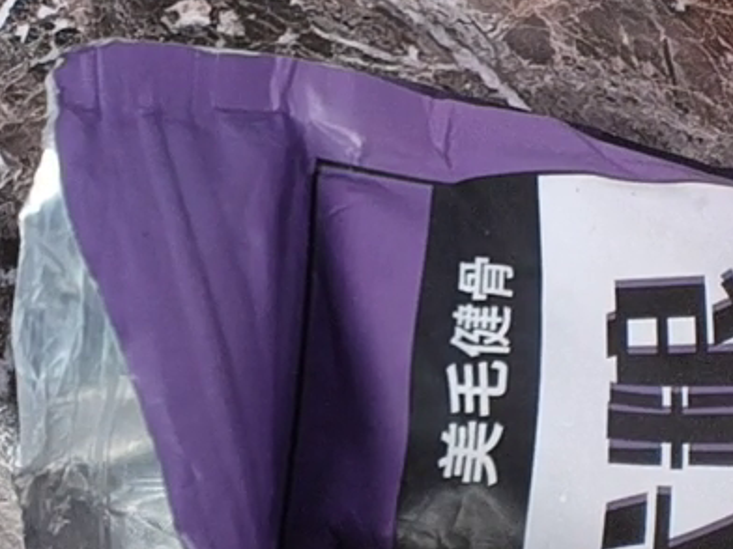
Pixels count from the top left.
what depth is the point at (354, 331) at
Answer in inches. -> Maybe 3.5 in.
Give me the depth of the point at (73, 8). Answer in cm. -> Somewhere near 19.5 cm.
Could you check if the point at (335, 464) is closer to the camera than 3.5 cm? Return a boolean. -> false
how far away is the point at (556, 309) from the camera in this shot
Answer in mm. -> It's about 85 mm away.
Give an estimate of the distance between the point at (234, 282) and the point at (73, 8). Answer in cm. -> ~17.5 cm
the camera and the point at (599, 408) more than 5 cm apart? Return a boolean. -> true
